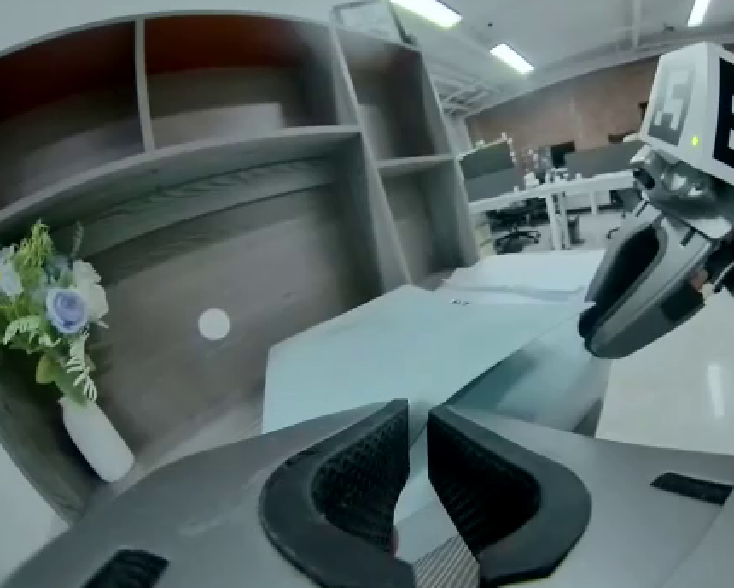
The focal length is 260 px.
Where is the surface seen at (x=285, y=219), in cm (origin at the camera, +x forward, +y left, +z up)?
(45.4, 14.9, 13.2)

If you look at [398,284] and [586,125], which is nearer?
[398,284]

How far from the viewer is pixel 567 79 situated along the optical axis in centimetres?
302.5

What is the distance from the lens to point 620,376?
75.3 cm

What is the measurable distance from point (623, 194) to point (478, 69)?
10.837 ft

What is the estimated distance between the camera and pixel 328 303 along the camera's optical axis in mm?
512

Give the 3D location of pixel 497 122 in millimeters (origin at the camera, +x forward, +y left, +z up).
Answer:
(4363, -2690, 3693)

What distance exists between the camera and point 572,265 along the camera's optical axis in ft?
1.200

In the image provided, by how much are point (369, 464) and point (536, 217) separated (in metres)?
4.405

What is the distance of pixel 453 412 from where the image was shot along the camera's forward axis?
0.313ft

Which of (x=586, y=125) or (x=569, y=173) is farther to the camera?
(x=586, y=125)

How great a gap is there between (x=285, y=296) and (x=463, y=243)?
0.435m

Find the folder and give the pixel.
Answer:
(407,335)

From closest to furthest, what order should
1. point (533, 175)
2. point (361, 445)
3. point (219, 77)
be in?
point (361, 445)
point (219, 77)
point (533, 175)

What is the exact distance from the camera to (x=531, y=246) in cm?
294.6

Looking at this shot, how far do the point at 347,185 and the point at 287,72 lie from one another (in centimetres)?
27.7

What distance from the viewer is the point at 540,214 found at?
330.4cm

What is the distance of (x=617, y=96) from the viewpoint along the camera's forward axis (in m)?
2.543
